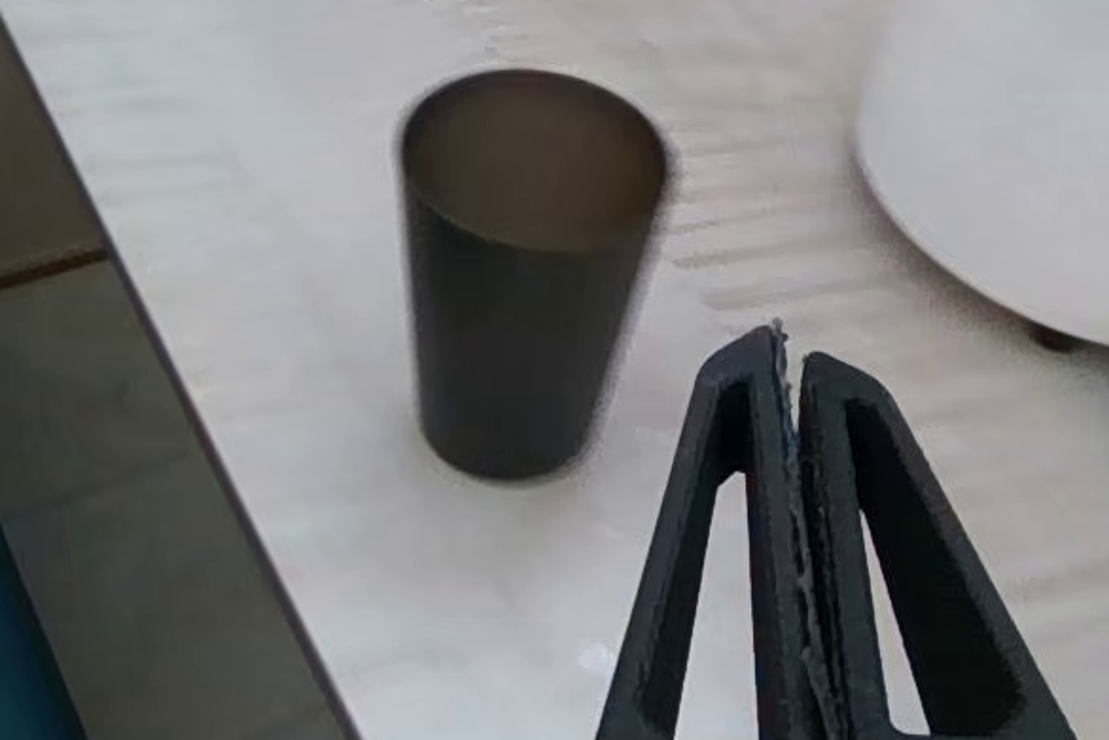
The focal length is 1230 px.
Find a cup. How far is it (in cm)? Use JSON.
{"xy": [528, 271], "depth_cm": 33.2}
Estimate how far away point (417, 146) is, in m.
0.349
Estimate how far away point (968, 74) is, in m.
0.459
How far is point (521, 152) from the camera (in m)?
0.376
